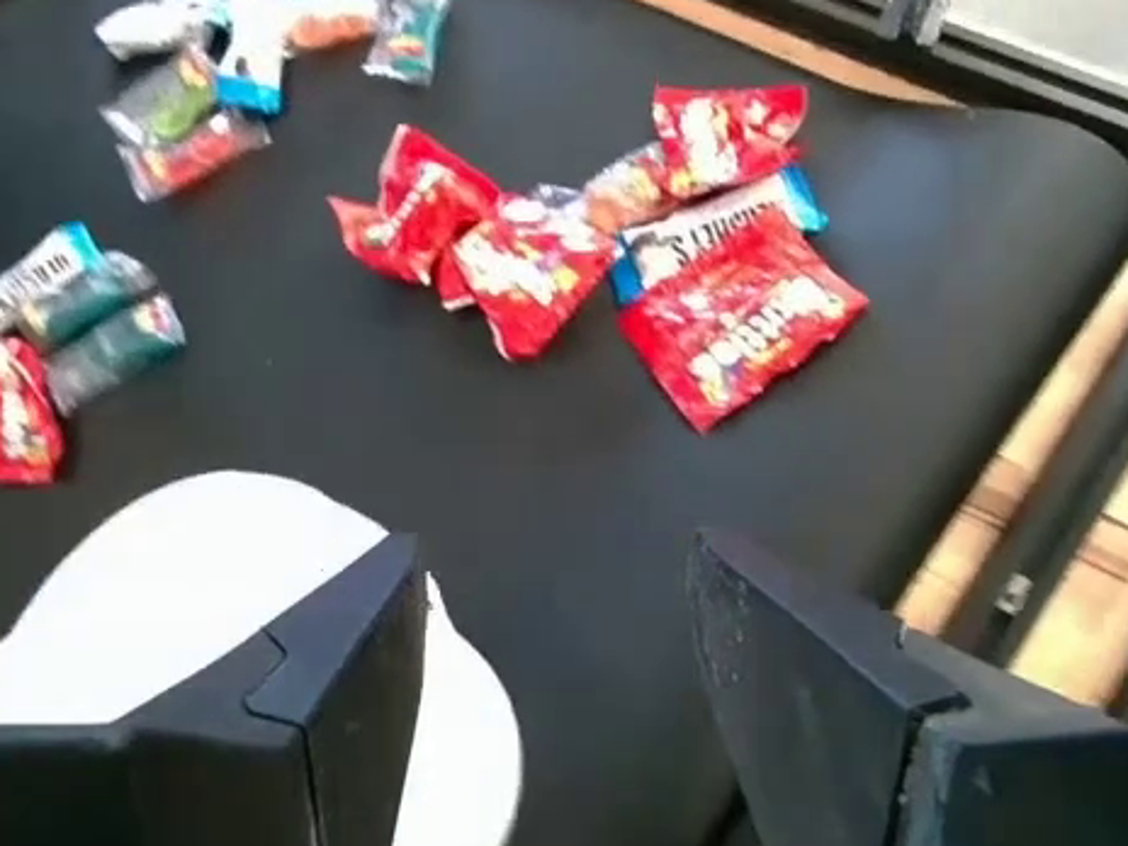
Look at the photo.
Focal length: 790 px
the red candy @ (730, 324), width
To fit around the red candy @ (730, 324), the fingers should spread 8.3 cm.
